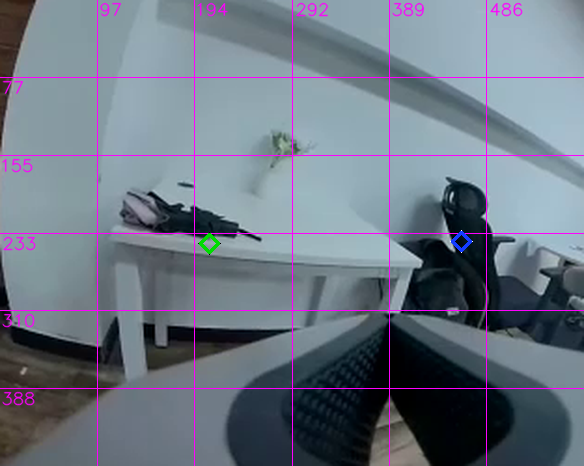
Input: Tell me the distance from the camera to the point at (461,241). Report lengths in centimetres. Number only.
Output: 127.3
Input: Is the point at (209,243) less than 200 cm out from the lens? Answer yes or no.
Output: yes
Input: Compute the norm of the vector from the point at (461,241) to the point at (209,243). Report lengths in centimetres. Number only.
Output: 120.6
